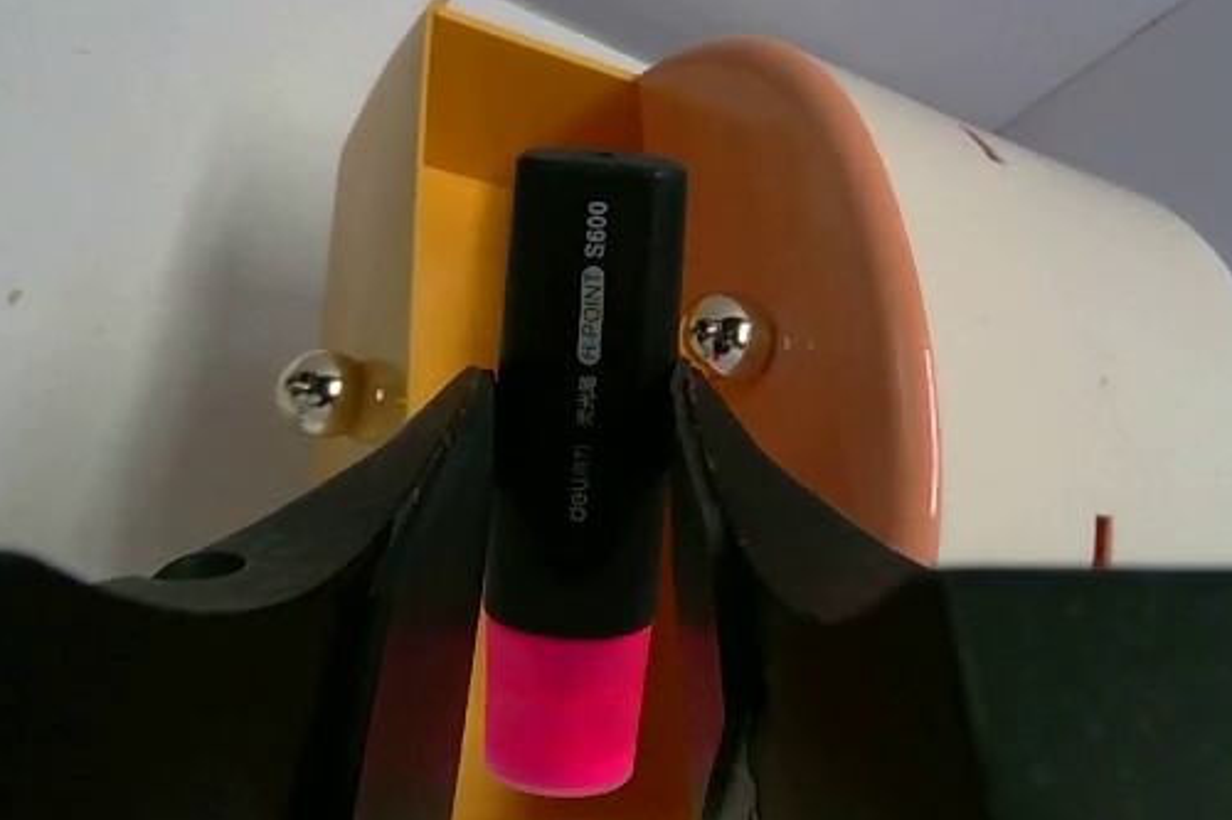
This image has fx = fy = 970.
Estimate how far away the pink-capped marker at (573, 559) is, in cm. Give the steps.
Actual span ≈ 9.3 cm
Edges: (557, 796), (603, 153)
Span in pixels = √((603 − 557)² + (796 − 153)²) = 645 px
Depth = focal length × actual span ÷ span in pixels = 970 × 9.3 ÷ 645 = 14.0 cm
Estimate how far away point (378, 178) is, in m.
0.276
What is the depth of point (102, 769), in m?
0.040
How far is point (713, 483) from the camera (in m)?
0.099
